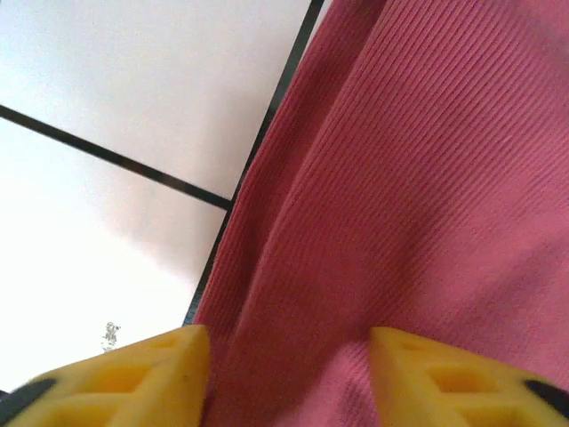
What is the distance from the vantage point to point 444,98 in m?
0.09

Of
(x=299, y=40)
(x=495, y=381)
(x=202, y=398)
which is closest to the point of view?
(x=495, y=381)

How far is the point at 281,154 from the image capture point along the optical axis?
3.83 inches

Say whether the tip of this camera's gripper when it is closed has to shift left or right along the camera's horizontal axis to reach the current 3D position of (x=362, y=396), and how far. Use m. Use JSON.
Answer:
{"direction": "right", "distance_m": 0.021}

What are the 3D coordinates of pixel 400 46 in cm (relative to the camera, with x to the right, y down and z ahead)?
(3.0, -4.3, 8.9)

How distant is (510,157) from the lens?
0.09 meters

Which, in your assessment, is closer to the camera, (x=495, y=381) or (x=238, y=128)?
(x=495, y=381)

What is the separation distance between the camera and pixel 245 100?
0.379ft

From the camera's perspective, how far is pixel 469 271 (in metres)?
0.10

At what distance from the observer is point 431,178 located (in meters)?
0.09

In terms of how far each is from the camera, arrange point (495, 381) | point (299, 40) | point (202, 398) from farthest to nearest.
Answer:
point (299, 40) > point (202, 398) > point (495, 381)

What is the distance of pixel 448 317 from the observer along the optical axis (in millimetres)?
102

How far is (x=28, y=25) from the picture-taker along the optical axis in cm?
11.5

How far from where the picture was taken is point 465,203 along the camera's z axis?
0.310 feet

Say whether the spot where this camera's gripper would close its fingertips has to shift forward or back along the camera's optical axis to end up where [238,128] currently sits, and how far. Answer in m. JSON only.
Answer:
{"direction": "forward", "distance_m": 0.023}

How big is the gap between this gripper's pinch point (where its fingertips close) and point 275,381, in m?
0.01

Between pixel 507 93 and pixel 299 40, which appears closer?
pixel 507 93

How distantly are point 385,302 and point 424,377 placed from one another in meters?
0.03

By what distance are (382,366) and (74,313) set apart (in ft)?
0.35

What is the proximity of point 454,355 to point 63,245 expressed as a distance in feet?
0.41

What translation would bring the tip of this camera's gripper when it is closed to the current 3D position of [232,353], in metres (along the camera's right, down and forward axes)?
(-0.015, 0.002, -0.001)

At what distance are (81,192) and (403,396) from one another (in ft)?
0.38

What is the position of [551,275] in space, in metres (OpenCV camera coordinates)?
(0.079, 0.018, 0.102)

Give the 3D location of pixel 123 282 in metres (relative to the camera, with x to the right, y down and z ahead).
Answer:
(-0.057, 0.024, 0.124)

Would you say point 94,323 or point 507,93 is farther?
point 94,323

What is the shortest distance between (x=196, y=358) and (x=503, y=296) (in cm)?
8.9
